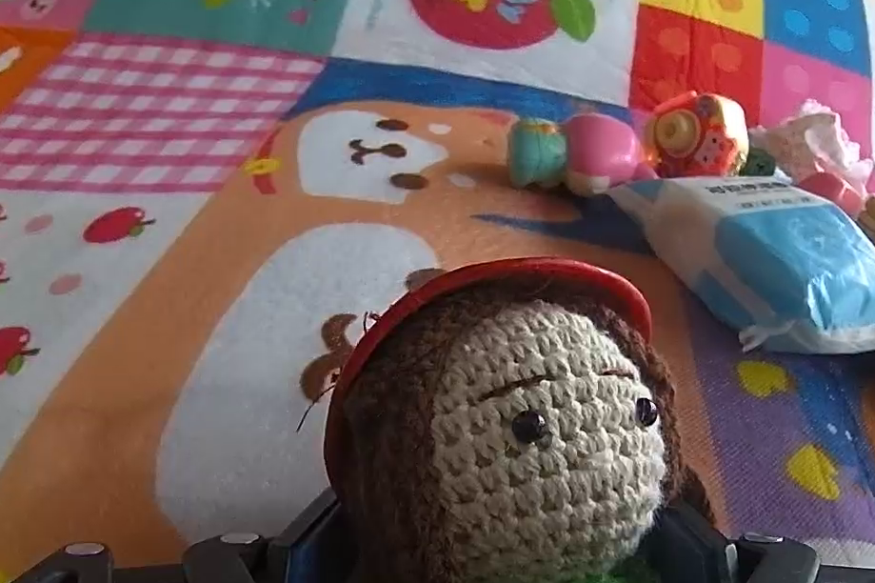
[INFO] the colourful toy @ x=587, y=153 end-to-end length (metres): 0.063
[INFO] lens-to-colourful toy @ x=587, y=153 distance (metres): 0.300
